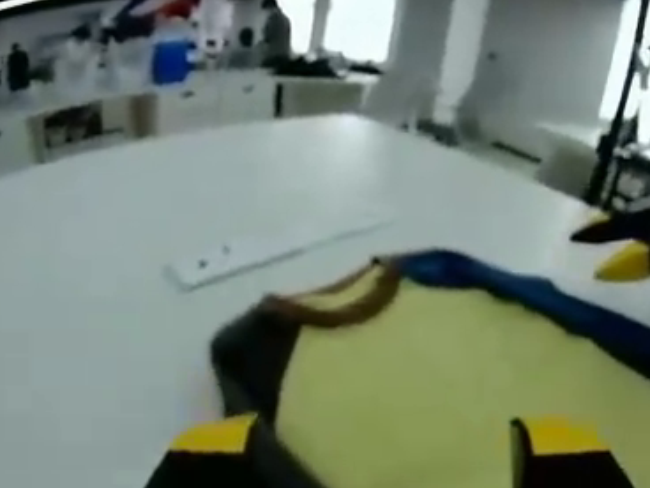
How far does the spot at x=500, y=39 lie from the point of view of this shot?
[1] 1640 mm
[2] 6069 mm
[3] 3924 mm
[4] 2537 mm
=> [3]
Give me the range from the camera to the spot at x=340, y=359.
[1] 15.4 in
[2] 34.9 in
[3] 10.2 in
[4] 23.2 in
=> [3]
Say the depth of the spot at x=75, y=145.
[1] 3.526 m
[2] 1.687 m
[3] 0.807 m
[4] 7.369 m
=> [1]
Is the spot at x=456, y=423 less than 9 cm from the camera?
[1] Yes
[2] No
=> [2]
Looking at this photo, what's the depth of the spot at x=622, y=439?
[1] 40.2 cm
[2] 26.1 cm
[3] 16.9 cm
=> [3]
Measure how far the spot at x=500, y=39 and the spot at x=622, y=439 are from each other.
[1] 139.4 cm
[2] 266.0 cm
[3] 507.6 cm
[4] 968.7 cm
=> [3]
